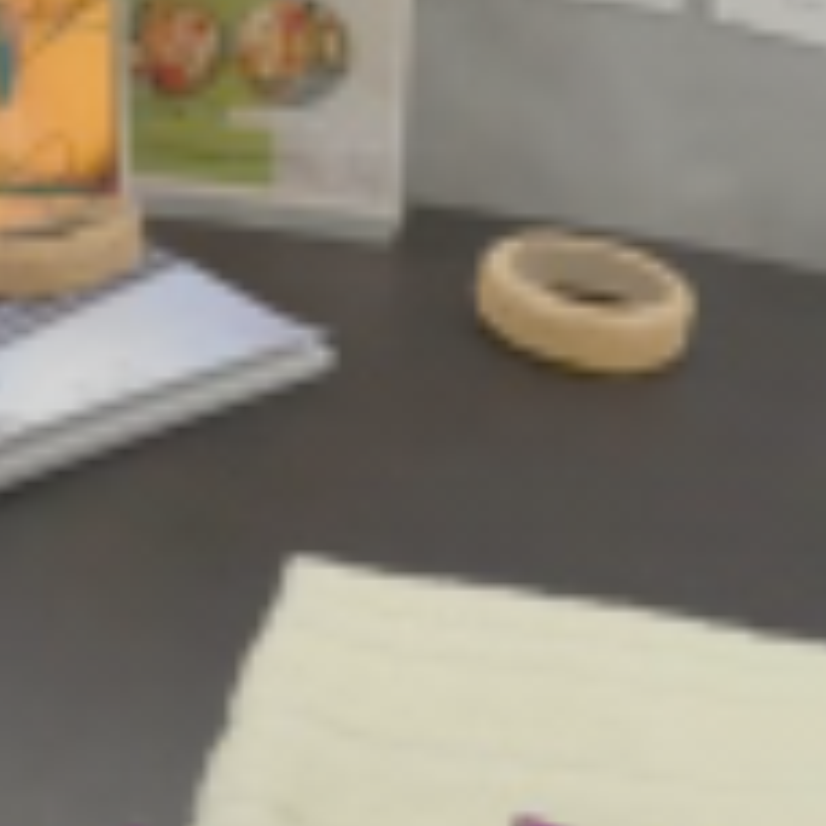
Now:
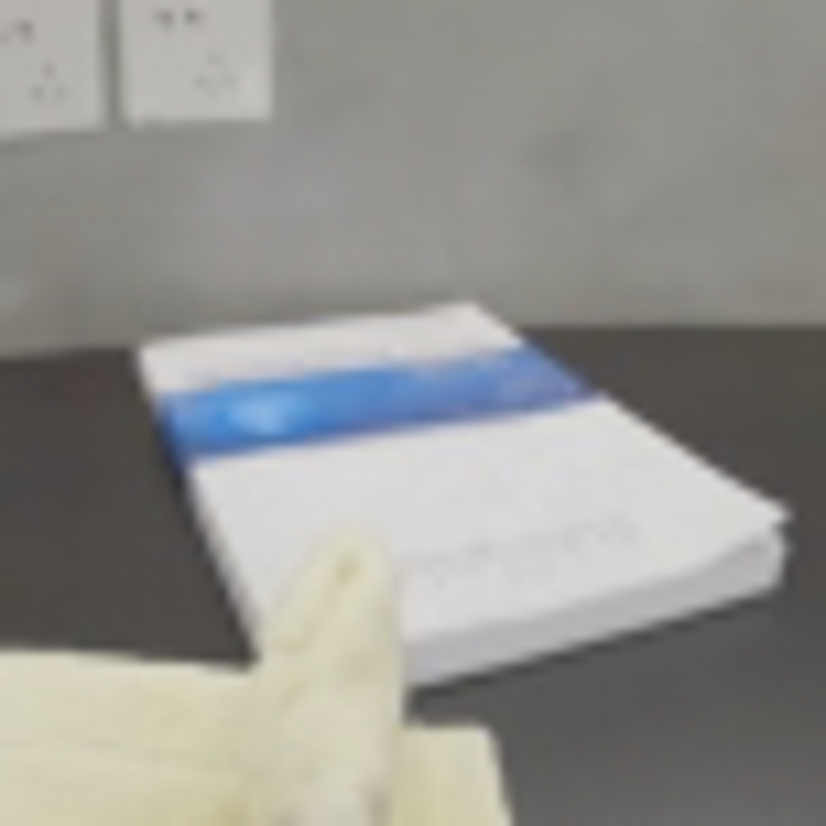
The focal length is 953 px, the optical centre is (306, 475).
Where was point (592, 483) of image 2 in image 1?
out of view
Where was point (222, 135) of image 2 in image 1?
out of view
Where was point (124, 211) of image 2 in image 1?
out of view
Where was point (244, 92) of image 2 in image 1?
out of view
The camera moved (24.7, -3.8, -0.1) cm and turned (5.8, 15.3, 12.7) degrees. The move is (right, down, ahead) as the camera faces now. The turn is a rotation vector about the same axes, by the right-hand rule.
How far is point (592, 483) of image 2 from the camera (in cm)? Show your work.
Match in image 1: out of view, so can't triangulate
Depth ≈ 39.7 cm
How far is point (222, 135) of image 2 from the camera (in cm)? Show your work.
Match in image 1: out of view, so can't triangulate
Depth ≈ 55.0 cm
